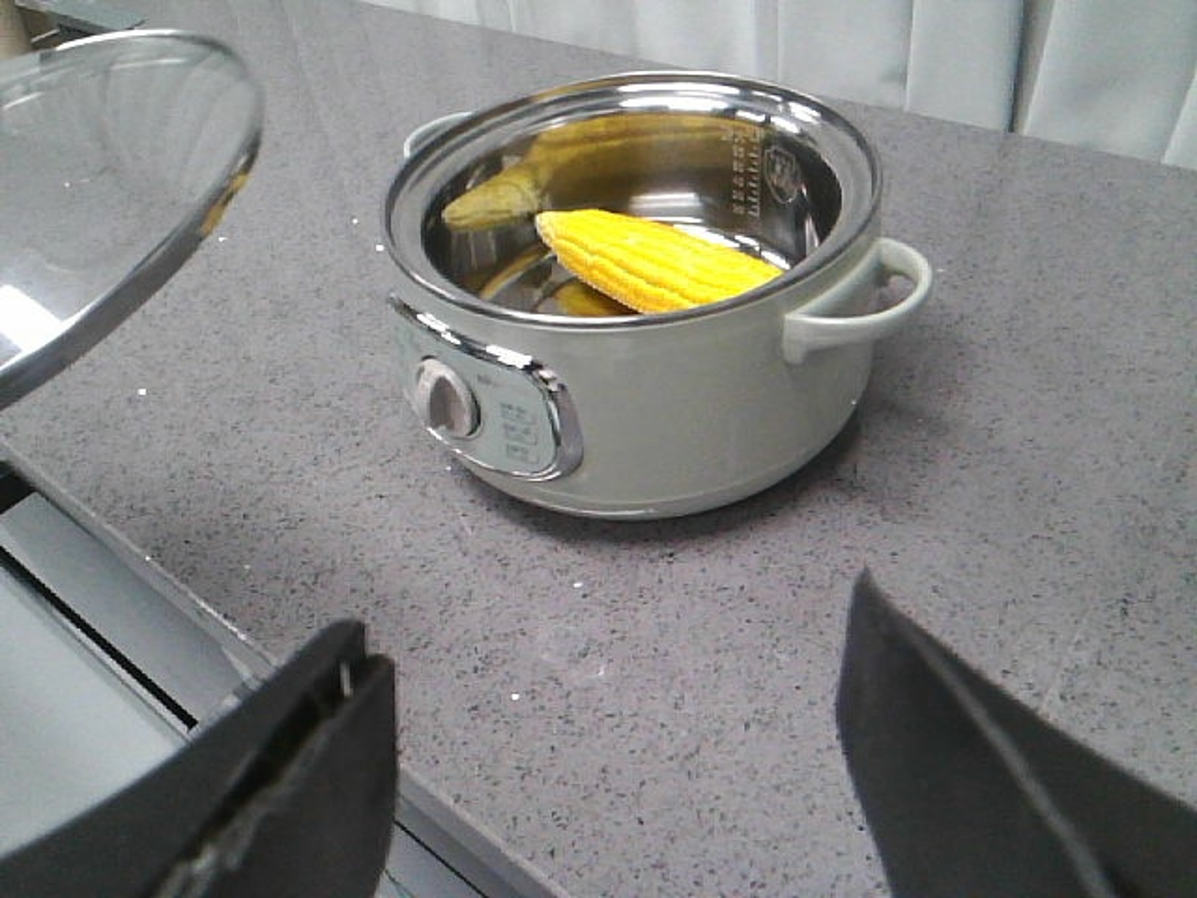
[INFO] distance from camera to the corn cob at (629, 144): 53.1 centimetres
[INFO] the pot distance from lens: 38.4 centimetres
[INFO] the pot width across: 22.9 centimetres
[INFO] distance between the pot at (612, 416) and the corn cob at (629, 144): 21.6 centimetres
